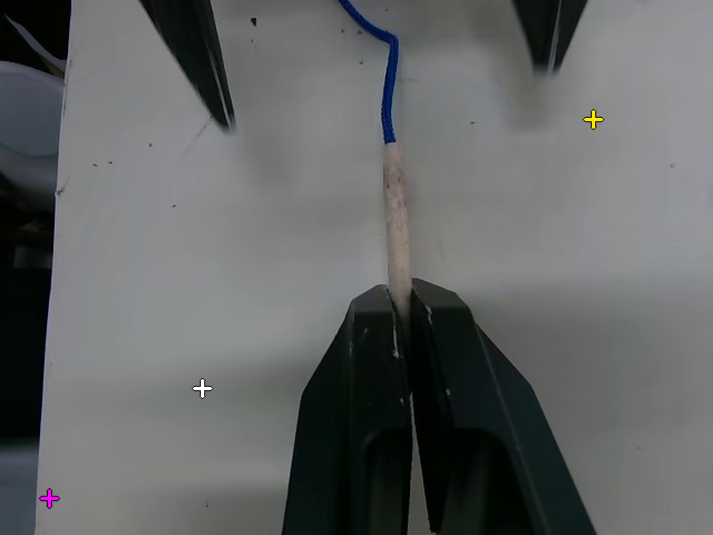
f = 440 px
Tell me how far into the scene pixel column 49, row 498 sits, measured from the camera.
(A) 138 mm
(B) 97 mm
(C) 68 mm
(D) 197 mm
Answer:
(B) 97 mm
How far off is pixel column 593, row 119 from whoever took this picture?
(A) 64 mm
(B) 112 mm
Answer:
(B) 112 mm
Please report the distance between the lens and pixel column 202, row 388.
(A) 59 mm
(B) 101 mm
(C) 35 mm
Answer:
(B) 101 mm
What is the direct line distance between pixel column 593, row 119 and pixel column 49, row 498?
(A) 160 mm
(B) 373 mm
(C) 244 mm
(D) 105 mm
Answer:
(A) 160 mm
